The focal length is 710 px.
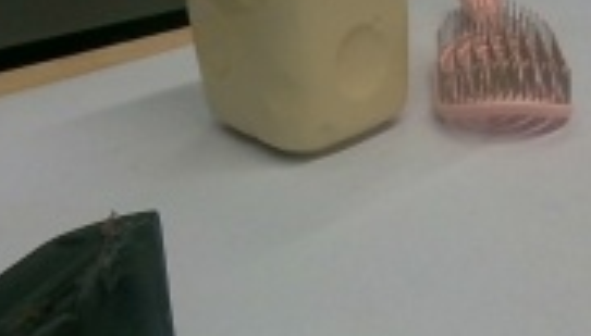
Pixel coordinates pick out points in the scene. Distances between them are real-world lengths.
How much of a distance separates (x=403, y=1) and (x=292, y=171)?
0.09 m

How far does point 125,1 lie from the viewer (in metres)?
1.86

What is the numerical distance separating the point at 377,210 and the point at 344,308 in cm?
6.4

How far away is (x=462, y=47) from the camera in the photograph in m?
0.36

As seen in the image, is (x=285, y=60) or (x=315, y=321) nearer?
(x=315, y=321)

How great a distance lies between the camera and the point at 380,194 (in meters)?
0.30

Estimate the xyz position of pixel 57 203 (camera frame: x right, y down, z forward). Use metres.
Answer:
(-0.096, 0.016, 0.323)

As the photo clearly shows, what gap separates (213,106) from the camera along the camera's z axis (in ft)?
1.19

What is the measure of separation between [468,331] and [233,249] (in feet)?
0.33

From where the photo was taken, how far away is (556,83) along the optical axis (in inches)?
13.49

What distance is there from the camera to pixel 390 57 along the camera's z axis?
33.8 cm

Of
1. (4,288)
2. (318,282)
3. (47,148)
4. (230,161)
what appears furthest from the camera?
(47,148)

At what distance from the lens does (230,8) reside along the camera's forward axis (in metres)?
0.32

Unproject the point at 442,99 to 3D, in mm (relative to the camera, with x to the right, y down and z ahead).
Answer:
(75, -35, 360)

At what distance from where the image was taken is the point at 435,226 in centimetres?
27.8

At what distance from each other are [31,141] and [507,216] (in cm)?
23.7

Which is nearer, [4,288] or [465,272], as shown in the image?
[4,288]

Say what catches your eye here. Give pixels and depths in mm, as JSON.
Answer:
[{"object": "pink brush", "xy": [504, 70], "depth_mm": 345}, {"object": "cream cup", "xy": [292, 8], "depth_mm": 300}]
